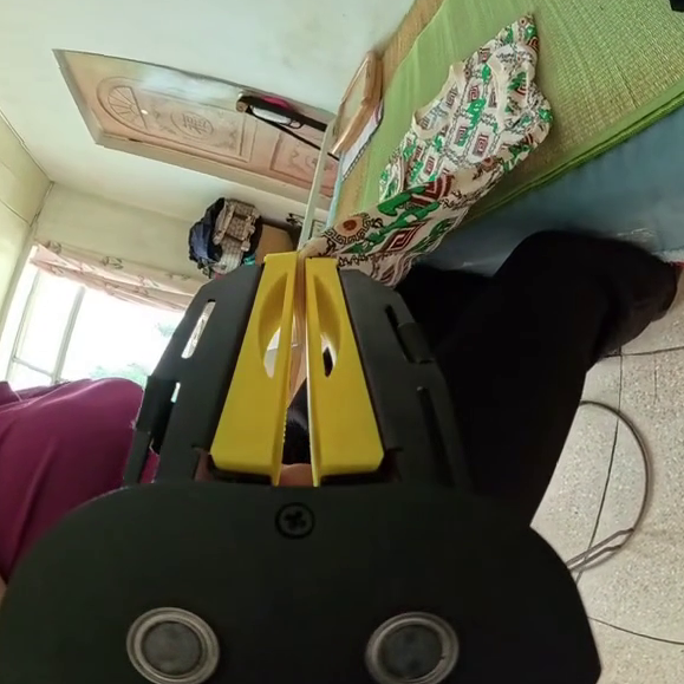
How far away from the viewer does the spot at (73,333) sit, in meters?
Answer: 3.08 m.
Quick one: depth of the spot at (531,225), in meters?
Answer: 0.41 m.
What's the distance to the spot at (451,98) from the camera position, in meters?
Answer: 0.54 m.
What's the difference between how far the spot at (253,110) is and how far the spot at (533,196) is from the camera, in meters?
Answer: 1.13 m.
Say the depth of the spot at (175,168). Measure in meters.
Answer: 2.08 m.
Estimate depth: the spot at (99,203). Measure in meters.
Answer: 2.80 m.
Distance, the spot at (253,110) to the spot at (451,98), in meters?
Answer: 1.43 m.
